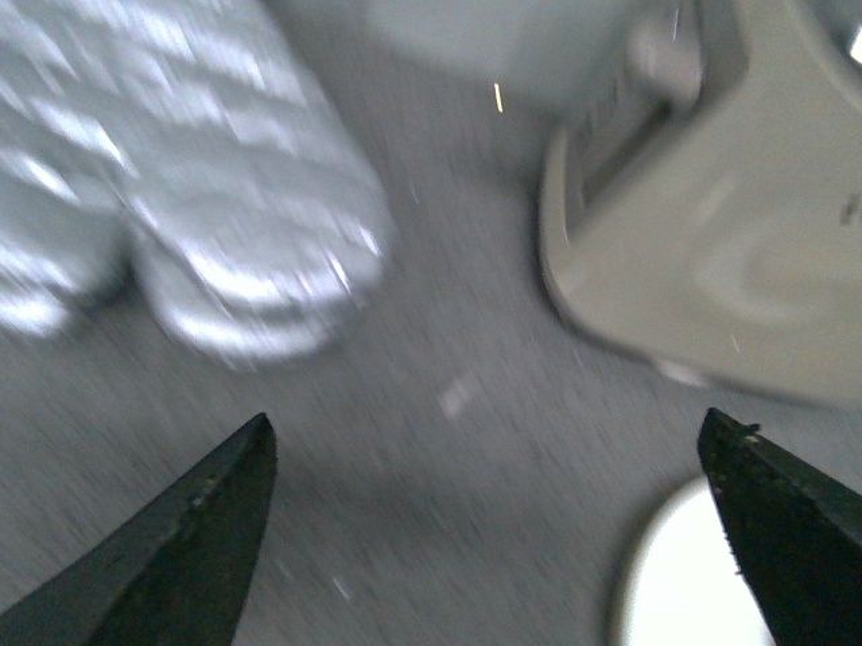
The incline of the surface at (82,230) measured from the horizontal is 20 degrees.
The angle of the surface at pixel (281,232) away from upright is 81 degrees.
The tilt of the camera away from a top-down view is 34 degrees.
